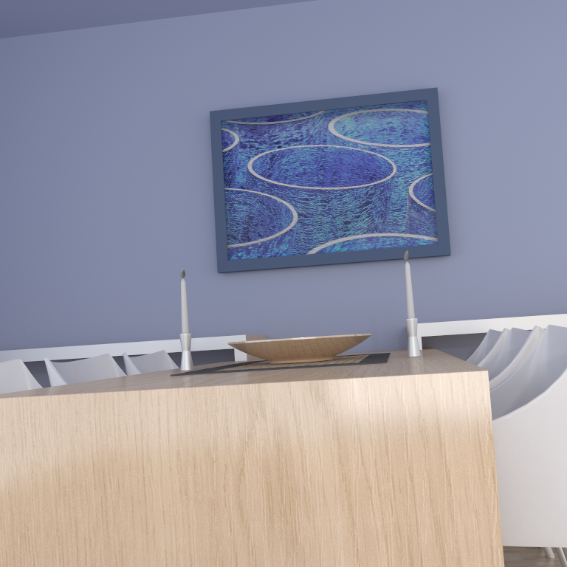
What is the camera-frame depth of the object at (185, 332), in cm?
221.9
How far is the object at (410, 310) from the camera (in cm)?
213.5
